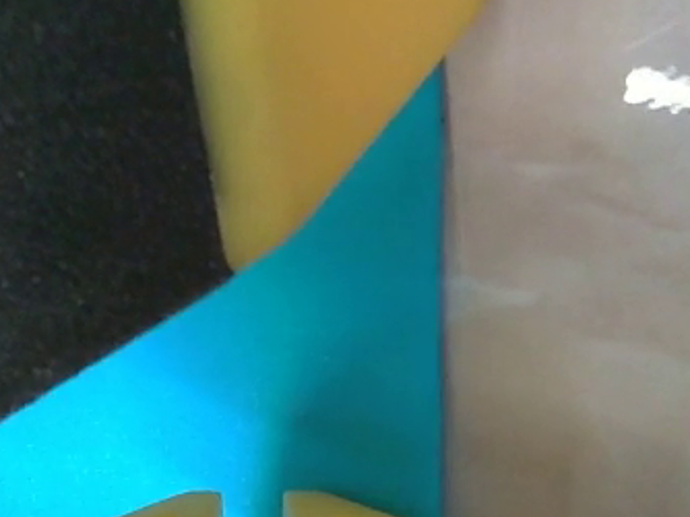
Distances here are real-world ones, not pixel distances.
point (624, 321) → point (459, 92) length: 2.6cm
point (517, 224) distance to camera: 7.9cm
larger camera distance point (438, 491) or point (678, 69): point (438, 491)
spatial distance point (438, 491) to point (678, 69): 4.8cm
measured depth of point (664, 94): 7.0cm
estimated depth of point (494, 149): 7.9cm
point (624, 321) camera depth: 7.5cm
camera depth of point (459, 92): 8.0cm
